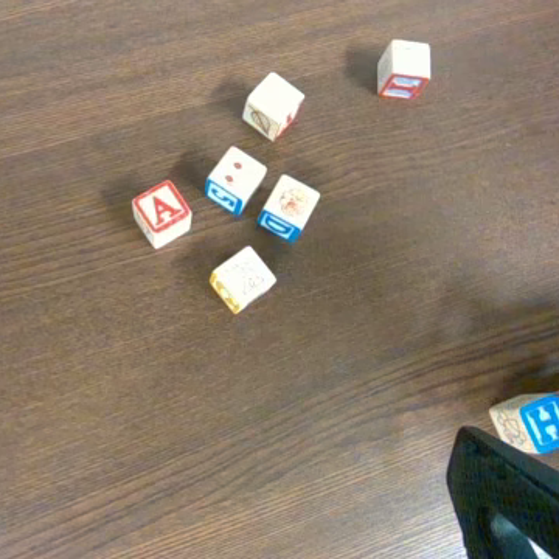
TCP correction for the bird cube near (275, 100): right: 5.1 cm and up: 2.8 cm
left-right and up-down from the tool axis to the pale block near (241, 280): right: 2.3 cm and down: 7.4 cm
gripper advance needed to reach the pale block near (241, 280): 22.7 cm
